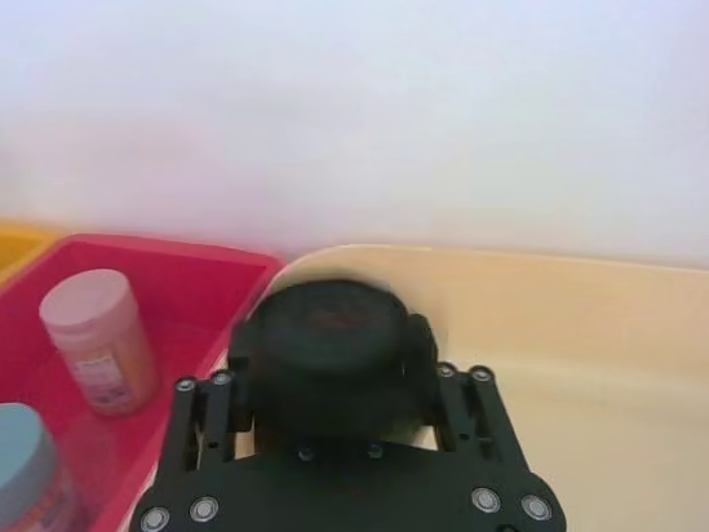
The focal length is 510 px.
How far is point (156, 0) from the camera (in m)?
0.293
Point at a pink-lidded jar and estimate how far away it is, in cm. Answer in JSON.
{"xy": [91, 318], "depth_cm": 27.5}
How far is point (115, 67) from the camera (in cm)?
32.6
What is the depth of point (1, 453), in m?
0.203
